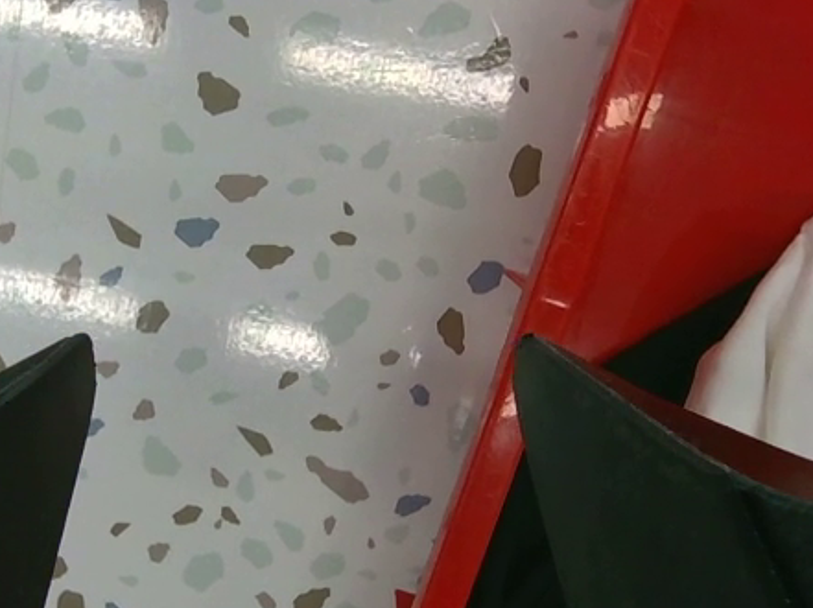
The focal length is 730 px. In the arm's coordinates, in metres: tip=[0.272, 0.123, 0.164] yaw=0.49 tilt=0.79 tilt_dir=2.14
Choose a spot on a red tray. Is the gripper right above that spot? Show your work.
Red tray: at (738, 116)
Spot straight below the gripper: (334, 278)
Gap right in the image ≈ 0.156 m
Gap up in the image ≈ 0.064 m
Image right, in the arm's axes = (cos(yaw), sin(yaw)) = (cos(0.49), sin(0.49)) = (0.882, 0.471)
Image up, in the arm's axes = (-sin(yaw), cos(yaw)) = (-0.471, 0.882)
Move = gap right * image right + gap up * image up = 0.156 * (0.882, 0.471) + 0.064 * (-0.471, 0.882) = (0.107, 0.130) m
New position = tip + move = (0.272, 0.123) + (0.107, 0.130) = (0.379, 0.253) m
Distance to move = sqrt(0.107^2 + 0.130^2) = 0.168 m
Lined up (within 0.02 m)? 0.168 >= 0.02, so no
